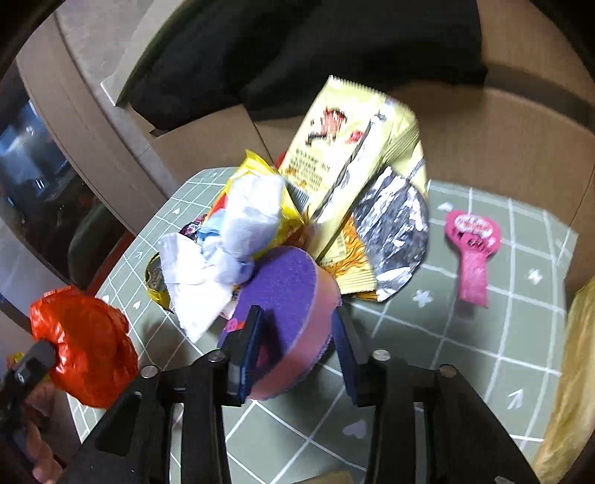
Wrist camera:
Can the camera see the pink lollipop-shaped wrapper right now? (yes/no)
yes
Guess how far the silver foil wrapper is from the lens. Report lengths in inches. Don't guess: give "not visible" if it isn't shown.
about 5.3 inches
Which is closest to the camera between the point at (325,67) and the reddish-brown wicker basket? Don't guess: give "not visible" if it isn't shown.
not visible
